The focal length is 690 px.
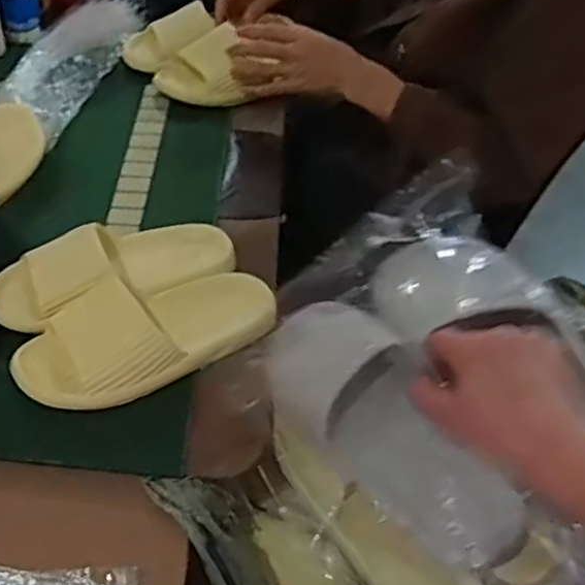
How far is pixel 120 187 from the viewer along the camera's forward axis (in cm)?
83.2

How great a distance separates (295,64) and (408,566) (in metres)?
0.646

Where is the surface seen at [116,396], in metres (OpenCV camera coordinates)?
(-0.158, 0.092, 0.588)

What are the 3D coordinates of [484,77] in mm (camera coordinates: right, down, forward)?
(203, -234, 901)

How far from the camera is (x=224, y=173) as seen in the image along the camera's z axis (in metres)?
0.860

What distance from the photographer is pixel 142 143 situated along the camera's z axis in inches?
35.56

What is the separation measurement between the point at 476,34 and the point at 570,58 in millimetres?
119

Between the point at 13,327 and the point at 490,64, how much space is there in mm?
608

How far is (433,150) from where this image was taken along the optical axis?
0.911 metres

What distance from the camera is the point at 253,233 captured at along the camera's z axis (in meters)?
0.796

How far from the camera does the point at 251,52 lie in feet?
3.089

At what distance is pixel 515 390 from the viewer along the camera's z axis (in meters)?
0.480

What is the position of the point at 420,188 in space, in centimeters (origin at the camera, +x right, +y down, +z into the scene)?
(9.5, -7.9, 61.6)

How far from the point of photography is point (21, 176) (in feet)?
2.350

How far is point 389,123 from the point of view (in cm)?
93.0

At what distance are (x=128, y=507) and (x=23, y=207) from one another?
1.252 ft
